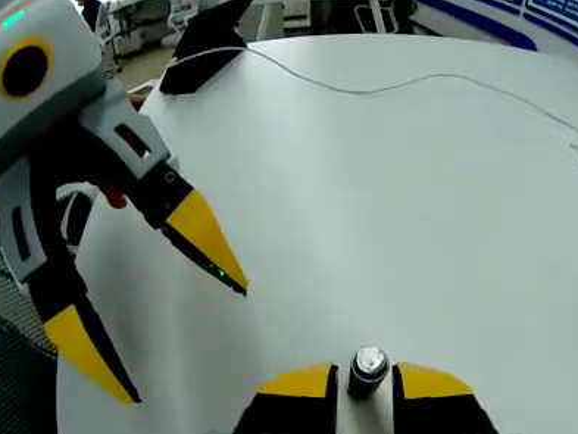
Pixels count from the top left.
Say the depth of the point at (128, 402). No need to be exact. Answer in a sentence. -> The depth is 4 inches.
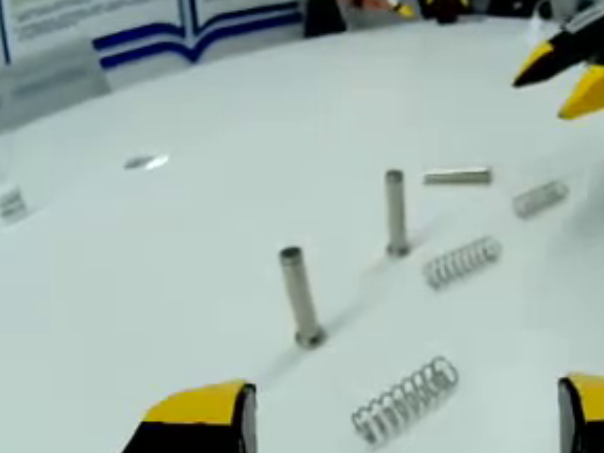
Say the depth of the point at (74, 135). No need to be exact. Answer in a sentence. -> The depth is 27 inches.
